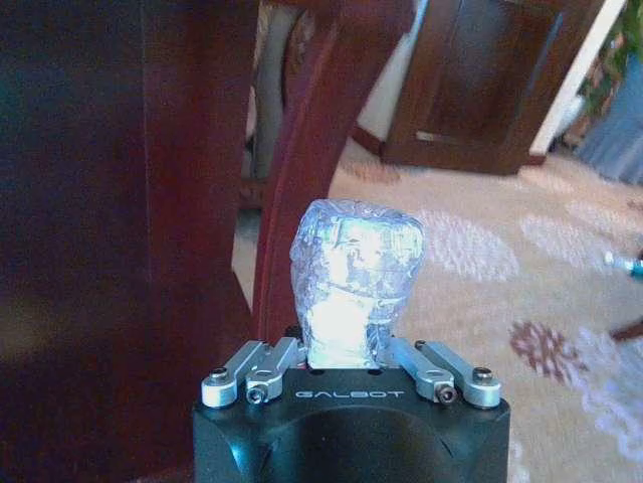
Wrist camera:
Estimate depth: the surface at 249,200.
1.130 metres
